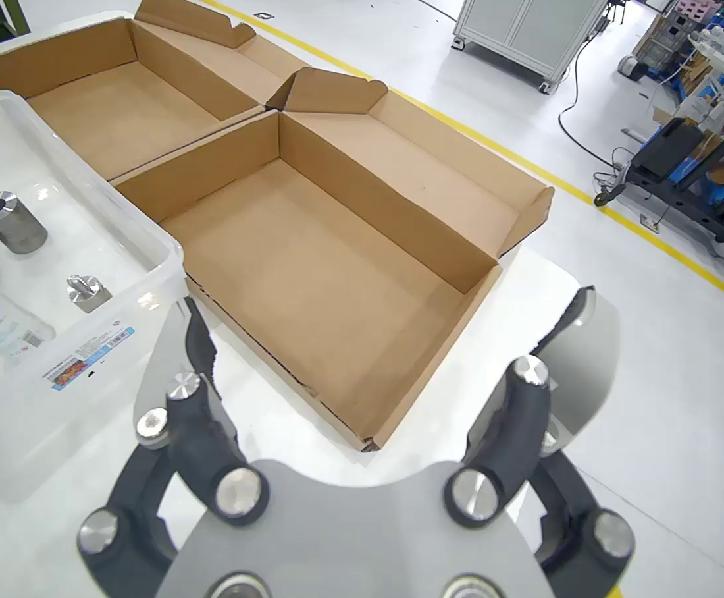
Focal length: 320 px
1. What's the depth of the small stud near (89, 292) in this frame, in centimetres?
25.4 cm
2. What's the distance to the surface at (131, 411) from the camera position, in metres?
0.257 m
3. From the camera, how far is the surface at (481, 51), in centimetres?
232.9 cm
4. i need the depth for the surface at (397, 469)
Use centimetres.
26.9 cm
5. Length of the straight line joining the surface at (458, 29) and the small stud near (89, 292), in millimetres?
2862 mm
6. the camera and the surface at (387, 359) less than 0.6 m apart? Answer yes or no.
yes
